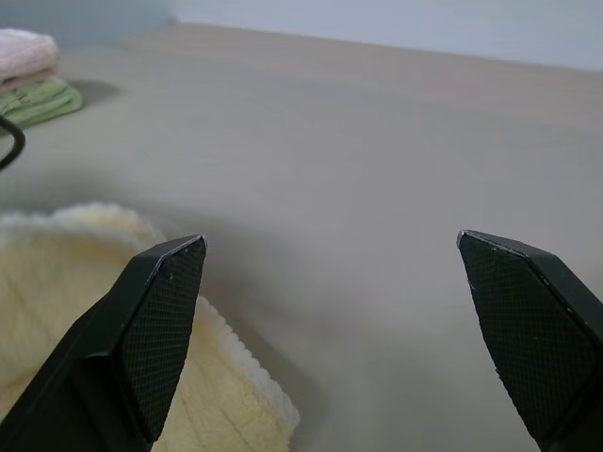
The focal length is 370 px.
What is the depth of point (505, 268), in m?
0.081
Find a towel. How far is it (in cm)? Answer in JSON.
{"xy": [28, 54], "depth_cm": 44.9}
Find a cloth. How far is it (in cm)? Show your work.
Location: (32, 104)
Endpoints: (34, 83), (45, 119)
Apparent span = √((45 - 34)² + (119 - 83)²) = 38 px
Real span ≈ 4.4 cm
Distance = focal length × real span / apparent span = 370 × 4.4 / 38 = 42.8 cm
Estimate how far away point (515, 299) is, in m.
0.077
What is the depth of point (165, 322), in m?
0.075
